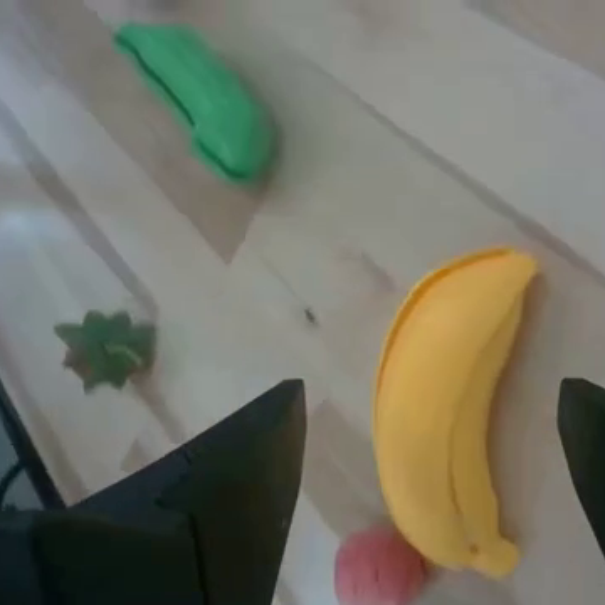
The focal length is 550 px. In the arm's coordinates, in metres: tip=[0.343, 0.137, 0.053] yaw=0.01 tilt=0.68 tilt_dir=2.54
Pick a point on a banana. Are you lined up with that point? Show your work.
Banana: at (451, 429)
Where the gripper would land if lowered vertically: (538, 370)
Gap right in the picture ≈ -0.016 m
Gap up in the picture ≈ -0.015 m
Picture right, in the arm's axes = (cos(yaw), sin(yaw)) = (cos(0.01), sin(0.01)) = (1.000, 0.010)
Picture up, in the arm's axes = (-sin(yaw), cos(yaw)) = (-0.010, 1.000)
Move = gap right × picture right + gap up × picture up = -0.016 × (1.000, 0.010) + (-0.015) × (-0.010, 1.000) = (-0.016, -0.015) m
Target = tip + move = (0.343, 0.137) + (-0.016, -0.015) = (0.327, 0.122) m
Length of the move = √((-0.016)² + (-0.015)²) = 0.022 m
Lined up (within 0.02 m)? 0.022 ≥ 0.02, so no
